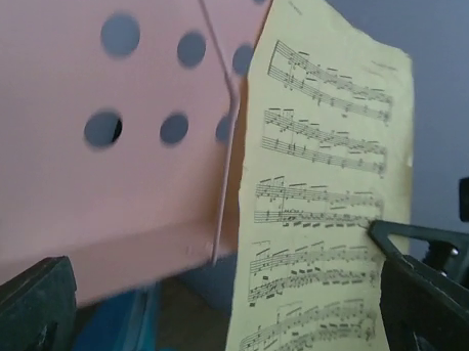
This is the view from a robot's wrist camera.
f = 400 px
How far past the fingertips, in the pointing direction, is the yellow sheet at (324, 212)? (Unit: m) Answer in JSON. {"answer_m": 0.177}
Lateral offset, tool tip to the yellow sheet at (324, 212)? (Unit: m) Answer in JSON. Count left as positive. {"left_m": -0.073}
